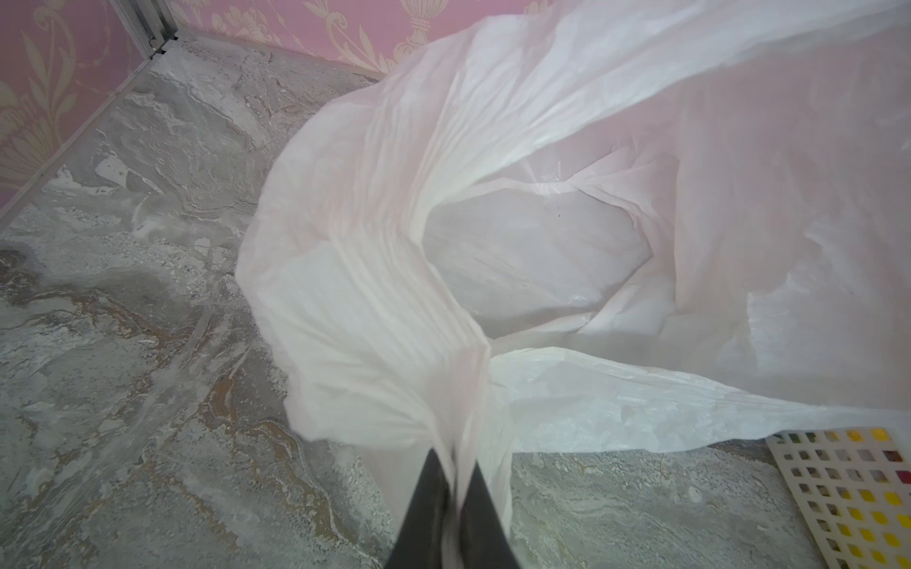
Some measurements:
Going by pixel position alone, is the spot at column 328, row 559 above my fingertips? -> no
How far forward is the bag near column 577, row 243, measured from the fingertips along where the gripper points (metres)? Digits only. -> 0.233
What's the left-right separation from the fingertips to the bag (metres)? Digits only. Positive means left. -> -0.127
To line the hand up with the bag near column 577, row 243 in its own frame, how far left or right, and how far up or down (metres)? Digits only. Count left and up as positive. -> -0.127, -0.024
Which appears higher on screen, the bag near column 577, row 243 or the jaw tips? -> the bag near column 577, row 243
